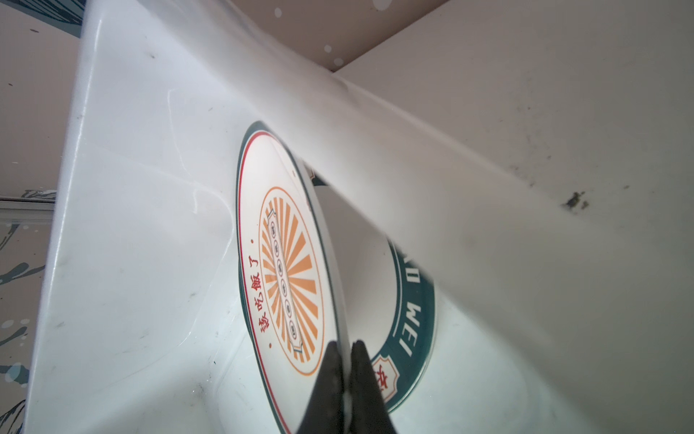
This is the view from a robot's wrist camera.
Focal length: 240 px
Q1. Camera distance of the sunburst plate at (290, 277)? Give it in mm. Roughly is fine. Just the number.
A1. 154

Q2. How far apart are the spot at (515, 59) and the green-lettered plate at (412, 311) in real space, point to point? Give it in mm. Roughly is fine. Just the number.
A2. 145

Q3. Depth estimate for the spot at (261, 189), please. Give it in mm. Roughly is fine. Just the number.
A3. 169

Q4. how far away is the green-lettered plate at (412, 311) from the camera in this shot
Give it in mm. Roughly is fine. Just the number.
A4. 139

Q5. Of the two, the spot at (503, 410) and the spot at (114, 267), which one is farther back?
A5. spot at (114, 267)

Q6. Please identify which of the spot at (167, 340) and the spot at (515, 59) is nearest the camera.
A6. spot at (515, 59)

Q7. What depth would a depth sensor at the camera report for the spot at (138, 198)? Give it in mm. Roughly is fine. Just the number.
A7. 157

